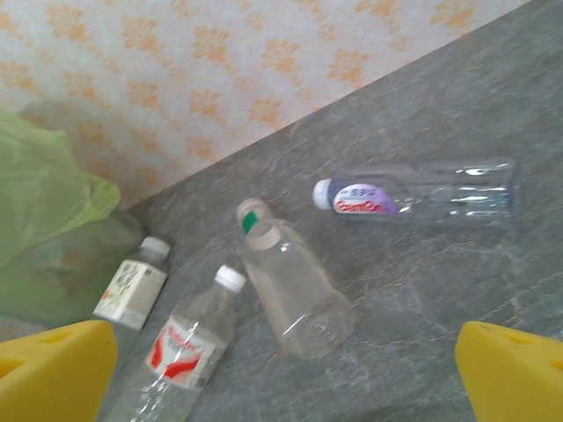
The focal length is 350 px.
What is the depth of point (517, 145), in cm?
30.8
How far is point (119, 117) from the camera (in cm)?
56.2
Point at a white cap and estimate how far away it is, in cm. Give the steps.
Position in the image: (227, 277)
Endpoints: (217, 270), (242, 286)
Apparent span = sqrt((242 - 217)^2 + (286 - 270)^2) = 30 px
Actual span ≈ 3.1 cm
Depth = focal length * actual span / apparent span = 350 * 3.1 / 30 = 36.2 cm
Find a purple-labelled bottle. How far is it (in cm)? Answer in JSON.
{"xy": [468, 192], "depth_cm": 26.3}
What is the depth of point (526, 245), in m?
0.260
